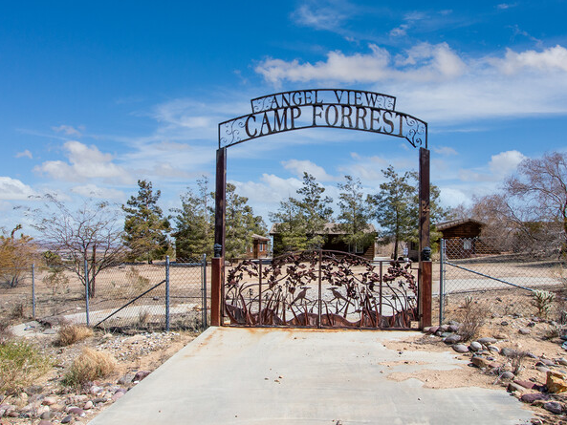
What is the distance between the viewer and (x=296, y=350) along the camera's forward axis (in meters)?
6.65

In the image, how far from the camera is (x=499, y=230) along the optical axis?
3408 centimetres

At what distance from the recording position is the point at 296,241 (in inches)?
1536

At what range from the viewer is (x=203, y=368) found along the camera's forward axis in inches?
235

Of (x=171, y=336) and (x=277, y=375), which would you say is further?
(x=171, y=336)

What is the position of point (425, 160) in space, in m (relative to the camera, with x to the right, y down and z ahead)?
(2.42, -0.88, 7.92)

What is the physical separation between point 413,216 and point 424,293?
28.9m

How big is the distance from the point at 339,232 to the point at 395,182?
839cm

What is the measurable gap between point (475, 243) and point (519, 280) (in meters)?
25.5

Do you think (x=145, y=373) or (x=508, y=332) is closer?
(x=145, y=373)

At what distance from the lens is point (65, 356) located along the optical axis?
8.06 m

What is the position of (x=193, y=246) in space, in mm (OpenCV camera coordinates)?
(-6503, 2556, 35434)

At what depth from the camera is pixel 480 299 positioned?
10.9m

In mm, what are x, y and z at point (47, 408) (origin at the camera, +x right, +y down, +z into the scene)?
(-2394, 2006, 5022)

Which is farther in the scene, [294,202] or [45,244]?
[294,202]

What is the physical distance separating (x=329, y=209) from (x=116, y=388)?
38.7 meters

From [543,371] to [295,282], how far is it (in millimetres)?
4071

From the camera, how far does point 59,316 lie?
12.0 meters

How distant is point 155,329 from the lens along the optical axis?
944cm

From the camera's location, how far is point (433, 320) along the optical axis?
28.5ft

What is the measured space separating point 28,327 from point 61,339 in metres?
2.51

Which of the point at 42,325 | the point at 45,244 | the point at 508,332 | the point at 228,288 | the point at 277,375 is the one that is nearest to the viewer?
the point at 277,375

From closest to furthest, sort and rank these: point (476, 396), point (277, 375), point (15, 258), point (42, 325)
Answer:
1. point (476, 396)
2. point (277, 375)
3. point (42, 325)
4. point (15, 258)
